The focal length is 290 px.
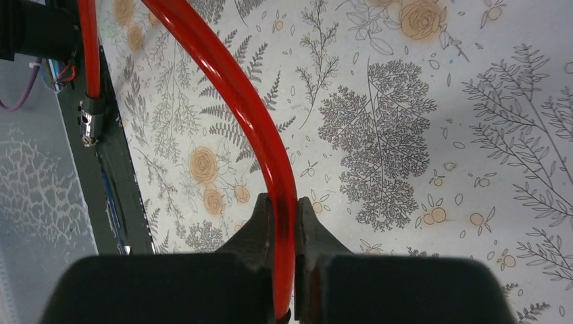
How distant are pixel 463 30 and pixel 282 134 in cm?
15.6

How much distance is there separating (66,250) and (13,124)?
9.37 inches

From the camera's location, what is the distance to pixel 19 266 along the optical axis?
54.6 centimetres

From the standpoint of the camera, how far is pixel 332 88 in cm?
24.0

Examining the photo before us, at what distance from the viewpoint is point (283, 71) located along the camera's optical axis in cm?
25.8

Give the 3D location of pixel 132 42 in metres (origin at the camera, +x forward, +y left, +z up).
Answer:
(0.342, 0.185, 0.146)

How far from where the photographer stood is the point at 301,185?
0.861 ft

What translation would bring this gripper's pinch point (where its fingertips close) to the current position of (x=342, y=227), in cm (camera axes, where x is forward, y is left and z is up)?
(10.0, -4.7, -3.4)

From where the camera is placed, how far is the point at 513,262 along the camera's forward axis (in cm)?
19.7

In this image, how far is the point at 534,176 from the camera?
18.6 centimetres

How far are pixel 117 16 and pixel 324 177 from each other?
1.048ft

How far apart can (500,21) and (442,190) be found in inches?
4.57

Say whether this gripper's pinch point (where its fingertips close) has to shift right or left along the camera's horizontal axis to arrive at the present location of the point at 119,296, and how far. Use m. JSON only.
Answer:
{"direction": "left", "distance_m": 0.018}

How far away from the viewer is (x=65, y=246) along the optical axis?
1.504 ft

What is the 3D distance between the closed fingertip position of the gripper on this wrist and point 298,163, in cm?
11.4

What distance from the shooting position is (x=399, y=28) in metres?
0.213

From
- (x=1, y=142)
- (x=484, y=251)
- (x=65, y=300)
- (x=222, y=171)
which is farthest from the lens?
(x=1, y=142)

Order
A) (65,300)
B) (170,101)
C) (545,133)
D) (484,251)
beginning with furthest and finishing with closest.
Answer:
1. (170,101)
2. (484,251)
3. (545,133)
4. (65,300)

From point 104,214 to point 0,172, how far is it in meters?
0.319

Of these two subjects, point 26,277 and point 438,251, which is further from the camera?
point 26,277

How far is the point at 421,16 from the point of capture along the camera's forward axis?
0.672 ft

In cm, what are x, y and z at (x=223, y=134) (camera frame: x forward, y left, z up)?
(29.5, 6.6, 3.1)

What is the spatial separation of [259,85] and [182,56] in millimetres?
103

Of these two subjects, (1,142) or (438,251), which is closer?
(438,251)

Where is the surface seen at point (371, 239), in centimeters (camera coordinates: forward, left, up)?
(23.9, -6.7, -6.1)

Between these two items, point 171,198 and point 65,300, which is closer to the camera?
point 65,300

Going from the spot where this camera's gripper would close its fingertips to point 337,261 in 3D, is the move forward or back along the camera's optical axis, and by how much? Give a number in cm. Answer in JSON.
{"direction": "back", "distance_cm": 11.5}
